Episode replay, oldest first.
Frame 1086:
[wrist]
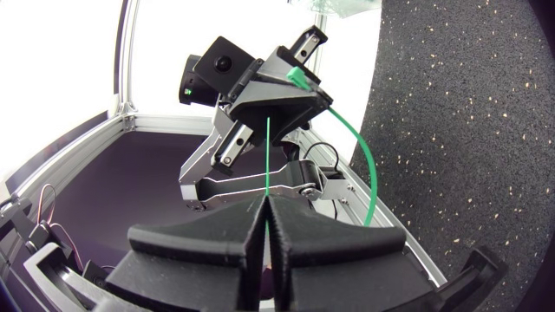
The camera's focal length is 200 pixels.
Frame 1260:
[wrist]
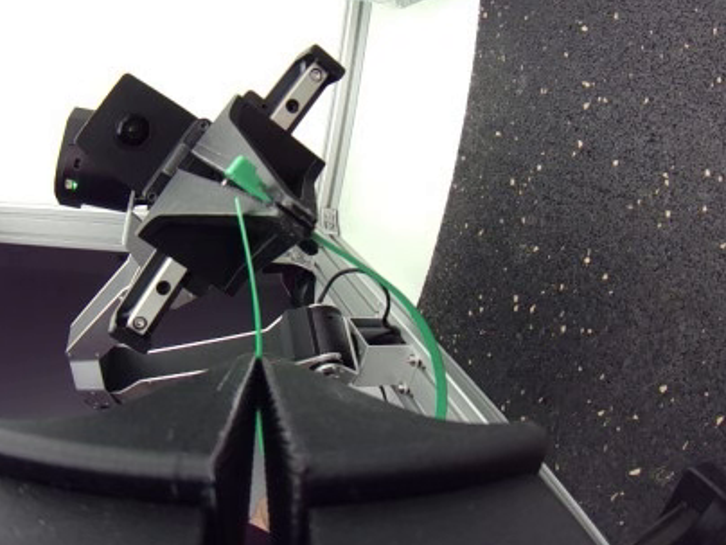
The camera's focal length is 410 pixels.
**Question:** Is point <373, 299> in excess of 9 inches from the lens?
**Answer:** Yes.

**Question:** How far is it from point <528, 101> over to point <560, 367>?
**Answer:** 9.1 inches.

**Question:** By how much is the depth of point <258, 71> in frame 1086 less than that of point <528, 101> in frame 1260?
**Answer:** 7.5 inches.

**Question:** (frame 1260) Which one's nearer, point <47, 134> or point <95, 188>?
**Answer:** Point <95, 188>.

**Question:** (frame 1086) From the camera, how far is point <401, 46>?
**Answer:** 11.2 inches.

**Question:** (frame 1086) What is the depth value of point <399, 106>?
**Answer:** 12.2 inches.

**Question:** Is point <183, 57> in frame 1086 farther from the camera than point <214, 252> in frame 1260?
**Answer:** Yes.

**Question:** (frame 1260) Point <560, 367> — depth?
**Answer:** 12.0 inches.

